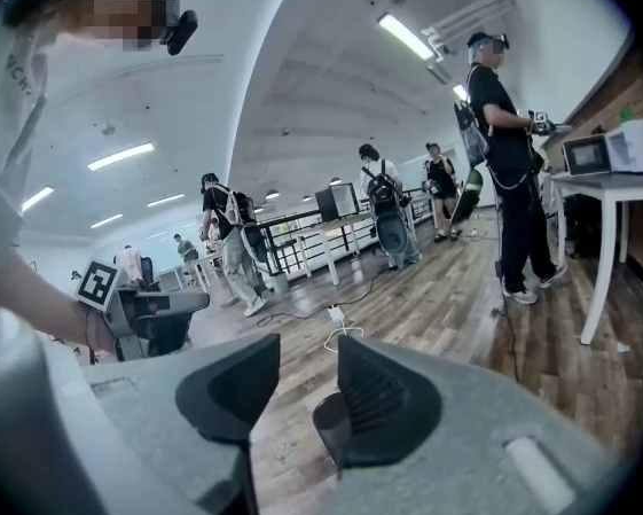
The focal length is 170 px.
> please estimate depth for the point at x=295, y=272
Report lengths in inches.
~113.7 inches
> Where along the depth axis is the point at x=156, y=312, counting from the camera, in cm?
~17.0 centimeters
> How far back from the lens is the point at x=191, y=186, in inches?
~181.8 inches
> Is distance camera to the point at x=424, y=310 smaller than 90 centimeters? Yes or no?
no
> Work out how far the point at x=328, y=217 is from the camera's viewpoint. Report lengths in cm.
~248.3 centimeters
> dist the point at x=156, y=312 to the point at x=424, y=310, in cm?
~149.5 centimeters
